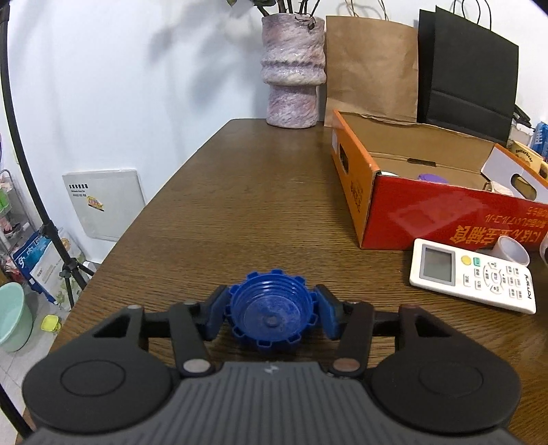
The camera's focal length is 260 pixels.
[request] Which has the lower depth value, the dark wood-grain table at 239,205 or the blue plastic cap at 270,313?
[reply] The blue plastic cap.
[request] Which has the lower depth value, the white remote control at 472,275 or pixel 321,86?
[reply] The white remote control at 472,275.
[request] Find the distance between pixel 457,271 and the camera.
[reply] 15.8cm.
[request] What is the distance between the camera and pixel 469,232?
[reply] 18.1cm.
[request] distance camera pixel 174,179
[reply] 31.2cm.
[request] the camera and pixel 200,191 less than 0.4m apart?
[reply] Yes.
